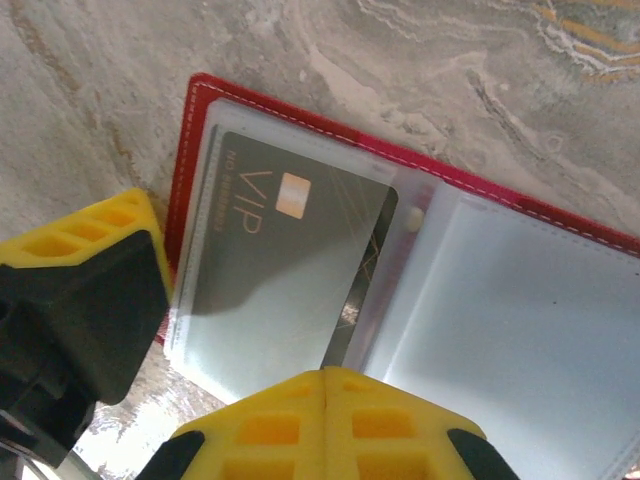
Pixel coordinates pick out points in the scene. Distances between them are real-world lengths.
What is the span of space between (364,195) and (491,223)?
33 mm

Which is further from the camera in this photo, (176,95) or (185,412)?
(185,412)

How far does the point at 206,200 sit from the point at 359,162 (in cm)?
5.1

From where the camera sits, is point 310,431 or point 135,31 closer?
point 310,431

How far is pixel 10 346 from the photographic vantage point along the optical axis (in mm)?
83

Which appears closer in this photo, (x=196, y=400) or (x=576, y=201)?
(x=576, y=201)

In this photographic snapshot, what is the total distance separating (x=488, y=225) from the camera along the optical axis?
0.322 feet

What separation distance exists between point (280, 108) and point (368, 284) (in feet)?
0.19

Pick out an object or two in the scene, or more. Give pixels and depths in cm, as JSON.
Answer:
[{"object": "card holder", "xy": [182, 180], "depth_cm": 13.8}, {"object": "silvery grey card", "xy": [281, 271], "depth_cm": 11.5}]

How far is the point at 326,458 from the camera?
0.06 m

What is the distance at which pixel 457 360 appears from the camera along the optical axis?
10.9 centimetres

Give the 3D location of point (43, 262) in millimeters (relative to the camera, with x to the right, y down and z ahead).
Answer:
(-66, 5, 92)

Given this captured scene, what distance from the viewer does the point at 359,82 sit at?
104 millimetres

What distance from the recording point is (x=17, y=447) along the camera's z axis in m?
0.10

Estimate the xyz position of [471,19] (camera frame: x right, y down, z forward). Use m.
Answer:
(0.035, -0.052, 0.090)

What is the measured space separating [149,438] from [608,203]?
20.0cm

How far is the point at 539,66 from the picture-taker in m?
0.09

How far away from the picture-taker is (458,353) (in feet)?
0.36
